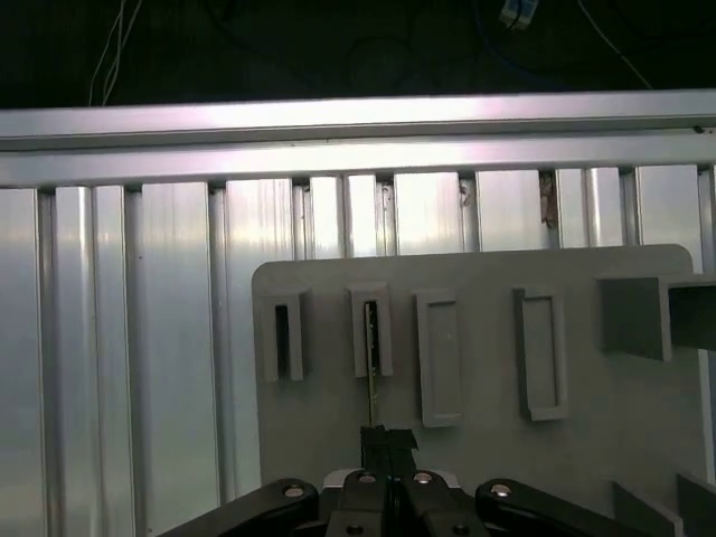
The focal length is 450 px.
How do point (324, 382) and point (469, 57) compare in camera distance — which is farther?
point (469, 57)

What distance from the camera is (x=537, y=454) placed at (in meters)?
0.20

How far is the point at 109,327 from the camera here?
20.7 centimetres

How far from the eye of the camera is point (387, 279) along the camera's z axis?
20.3 centimetres

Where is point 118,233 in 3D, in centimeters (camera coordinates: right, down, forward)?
(-11.3, -2.0, 20.8)

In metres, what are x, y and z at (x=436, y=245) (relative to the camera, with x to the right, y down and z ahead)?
(0.038, -0.014, 0.211)

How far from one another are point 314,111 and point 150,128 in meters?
0.08

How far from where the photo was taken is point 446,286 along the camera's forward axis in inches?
7.98

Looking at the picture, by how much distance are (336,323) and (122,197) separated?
4.65 inches

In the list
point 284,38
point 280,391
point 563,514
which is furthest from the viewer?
point 284,38

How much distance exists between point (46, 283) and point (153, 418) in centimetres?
8.2

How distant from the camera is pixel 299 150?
0.21 m

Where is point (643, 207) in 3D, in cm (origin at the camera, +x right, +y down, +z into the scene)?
(14.1, -3.3, 21.5)

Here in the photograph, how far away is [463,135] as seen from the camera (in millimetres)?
215

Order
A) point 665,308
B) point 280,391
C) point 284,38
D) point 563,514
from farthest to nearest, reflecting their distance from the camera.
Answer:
point 284,38, point 280,391, point 665,308, point 563,514

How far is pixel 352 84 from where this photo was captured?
1054 millimetres

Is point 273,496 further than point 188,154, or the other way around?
point 188,154

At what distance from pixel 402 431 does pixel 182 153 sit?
0.524 ft

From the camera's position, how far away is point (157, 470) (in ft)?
0.67

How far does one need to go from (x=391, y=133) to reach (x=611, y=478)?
0.19 m

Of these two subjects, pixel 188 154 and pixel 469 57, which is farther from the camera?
pixel 469 57

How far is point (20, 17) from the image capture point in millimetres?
1042

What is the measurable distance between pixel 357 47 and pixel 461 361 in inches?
40.80
